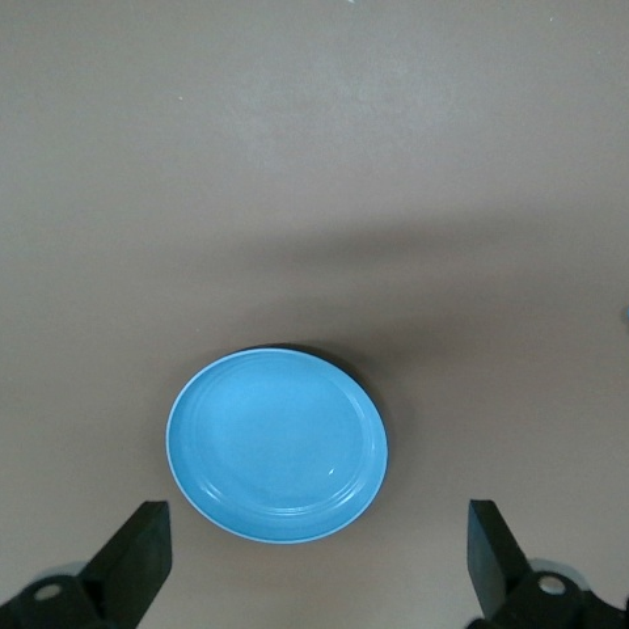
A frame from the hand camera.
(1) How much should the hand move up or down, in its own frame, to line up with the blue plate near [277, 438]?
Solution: 2.9 inches down
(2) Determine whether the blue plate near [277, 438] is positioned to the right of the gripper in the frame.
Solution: no
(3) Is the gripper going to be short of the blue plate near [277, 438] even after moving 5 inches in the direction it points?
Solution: yes
